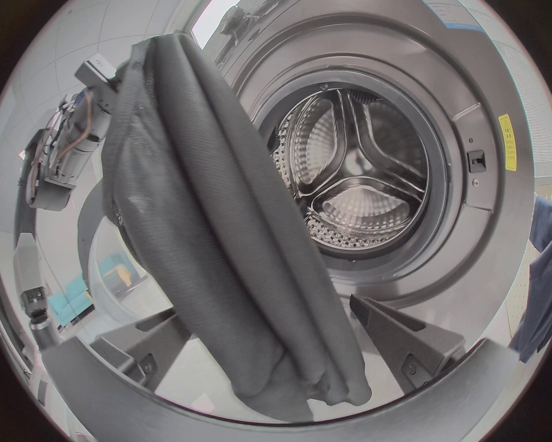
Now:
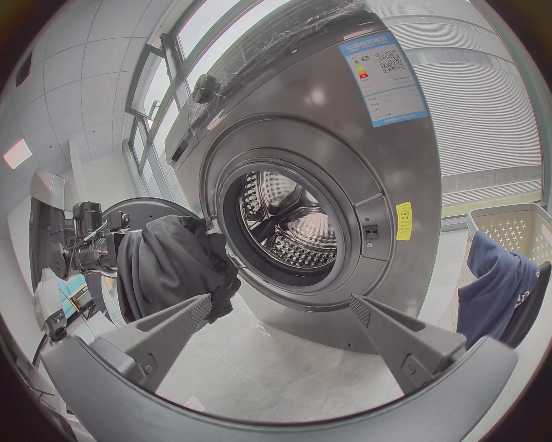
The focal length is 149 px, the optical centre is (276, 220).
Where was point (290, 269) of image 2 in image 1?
[339, 252]
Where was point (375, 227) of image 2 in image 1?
[480, 152]
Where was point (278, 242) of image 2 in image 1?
[312, 225]
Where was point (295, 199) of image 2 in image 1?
[334, 170]
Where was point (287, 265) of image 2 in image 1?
[333, 247]
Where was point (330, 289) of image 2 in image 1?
[410, 269]
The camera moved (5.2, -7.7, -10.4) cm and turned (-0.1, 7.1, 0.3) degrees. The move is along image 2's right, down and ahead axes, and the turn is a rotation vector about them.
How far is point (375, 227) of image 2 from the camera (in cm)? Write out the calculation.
In image 1: (480, 152)
Lens distortion: too large to triangulate
Depth by eye ≈ 18.4 cm
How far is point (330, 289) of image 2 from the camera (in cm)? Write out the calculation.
In image 1: (410, 269)
Lens distortion: too large to triangulate
Depth by eye ≈ 28.3 cm
